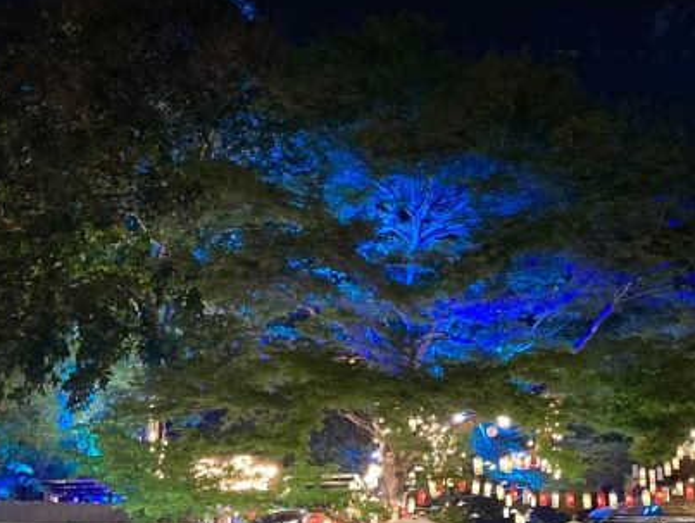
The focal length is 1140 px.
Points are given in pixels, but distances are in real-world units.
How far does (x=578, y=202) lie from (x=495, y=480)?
20.8 ft

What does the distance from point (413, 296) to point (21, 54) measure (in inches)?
400

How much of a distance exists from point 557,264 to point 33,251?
32.7 ft

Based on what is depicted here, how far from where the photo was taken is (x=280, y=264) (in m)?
19.5

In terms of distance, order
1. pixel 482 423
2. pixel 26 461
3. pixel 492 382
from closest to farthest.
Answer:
pixel 492 382
pixel 482 423
pixel 26 461

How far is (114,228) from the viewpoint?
2223cm

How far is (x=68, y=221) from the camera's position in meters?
22.5

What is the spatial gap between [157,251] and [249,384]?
4805 millimetres

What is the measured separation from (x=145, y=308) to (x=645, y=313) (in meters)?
9.85

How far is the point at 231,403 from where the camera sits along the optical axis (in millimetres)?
18839

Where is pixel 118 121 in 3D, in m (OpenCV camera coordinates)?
(-4.33, -2.64, 22.60)

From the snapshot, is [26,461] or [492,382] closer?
[492,382]

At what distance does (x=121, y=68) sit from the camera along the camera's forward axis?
899 inches

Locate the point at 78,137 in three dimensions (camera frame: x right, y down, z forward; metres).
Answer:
(-5.12, -2.36, 22.84)

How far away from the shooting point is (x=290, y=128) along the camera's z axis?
21.0 meters

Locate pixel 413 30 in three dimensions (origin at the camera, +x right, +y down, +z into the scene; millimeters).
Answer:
(1148, -3966, 19964)

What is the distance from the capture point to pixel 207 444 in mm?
18960

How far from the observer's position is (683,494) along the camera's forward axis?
21.5 metres

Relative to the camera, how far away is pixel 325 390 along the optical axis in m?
18.1

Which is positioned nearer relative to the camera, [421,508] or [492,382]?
[492,382]

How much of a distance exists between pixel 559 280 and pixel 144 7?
32.6 feet

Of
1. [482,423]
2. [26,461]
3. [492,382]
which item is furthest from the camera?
[26,461]
